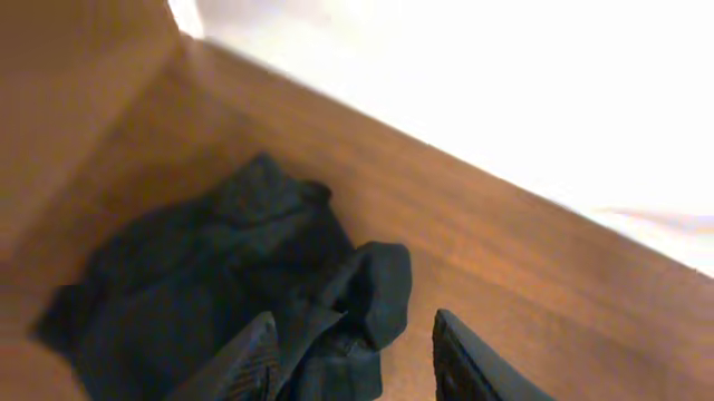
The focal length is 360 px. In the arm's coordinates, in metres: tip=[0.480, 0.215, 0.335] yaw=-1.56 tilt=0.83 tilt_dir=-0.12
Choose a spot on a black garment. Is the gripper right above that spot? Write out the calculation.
Black garment: at (212, 301)
Going straight down, the gripper lands at: (315, 334)
Offset right in the image ≈ -0.100 m
Offset up in the image ≈ 0.029 m
Image right, in the arm's axes = (cos(yaw), sin(yaw)) = (cos(-1.56), sin(-1.56)) = (0.011, -1.000)
Image up, in the arm's axes = (-sin(yaw), cos(yaw)) = (1.000, 0.011)
Move = offset right × image right + offset up × image up = -0.100 × (0.011, -1.000) + 0.029 × (1.000, 0.011) = (0.028, 0.100) m
Target = tip + move = (0.480, 0.215) + (0.028, 0.100) = (0.508, 0.315) m
Length of the move = √(0.028² + 0.100²) = 0.104 m
Lined up (within 0.02 m)? 0.104 ≥ 0.02, so no
